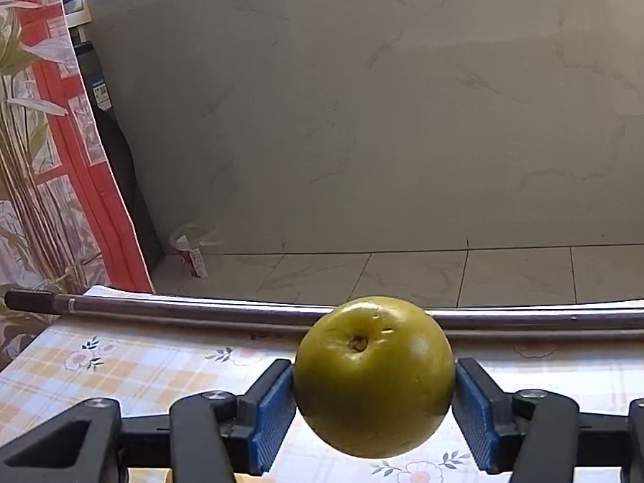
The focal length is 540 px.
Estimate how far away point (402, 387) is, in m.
0.12
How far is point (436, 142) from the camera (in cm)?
141.8
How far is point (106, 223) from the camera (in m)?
1.02
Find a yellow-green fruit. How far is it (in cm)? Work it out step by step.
Location: (376, 361)
Edge pixels: (293, 377), (453, 377)
Size in the image = 453 − 293 = 160 px
True size ≈ 3.9 cm
Depth = focal length × true size ÷ size in the image = 540 × 3.9 ÷ 160 = 13.2 cm
